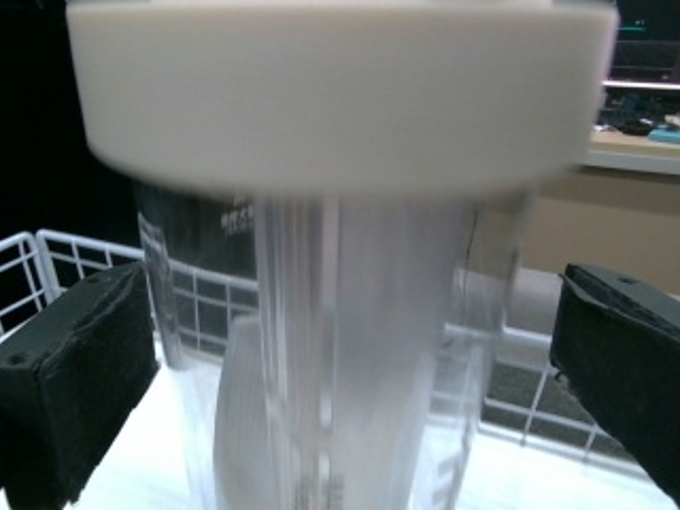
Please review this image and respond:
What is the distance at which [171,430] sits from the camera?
0.654ft

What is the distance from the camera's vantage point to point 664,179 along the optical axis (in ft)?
3.854

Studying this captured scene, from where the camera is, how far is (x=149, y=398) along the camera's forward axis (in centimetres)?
21.5

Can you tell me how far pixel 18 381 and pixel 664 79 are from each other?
1745 mm

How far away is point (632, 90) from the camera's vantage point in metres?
1.430

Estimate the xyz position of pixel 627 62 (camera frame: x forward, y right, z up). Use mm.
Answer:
(1402, 847, 568)

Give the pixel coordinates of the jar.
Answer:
[343,319]

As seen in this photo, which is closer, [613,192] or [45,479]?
[45,479]

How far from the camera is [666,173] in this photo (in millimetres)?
1162

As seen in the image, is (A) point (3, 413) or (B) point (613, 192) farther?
(B) point (613, 192)

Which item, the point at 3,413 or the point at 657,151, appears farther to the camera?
the point at 657,151

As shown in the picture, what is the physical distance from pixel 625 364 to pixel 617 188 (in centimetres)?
132.9

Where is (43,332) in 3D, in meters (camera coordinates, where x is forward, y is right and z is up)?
(0.067, -0.045, -0.012)

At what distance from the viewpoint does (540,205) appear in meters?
1.301

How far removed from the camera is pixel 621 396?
8.0cm

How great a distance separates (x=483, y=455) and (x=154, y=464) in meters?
0.138

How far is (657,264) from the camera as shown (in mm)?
1267

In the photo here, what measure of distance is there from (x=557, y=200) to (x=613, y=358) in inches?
52.18
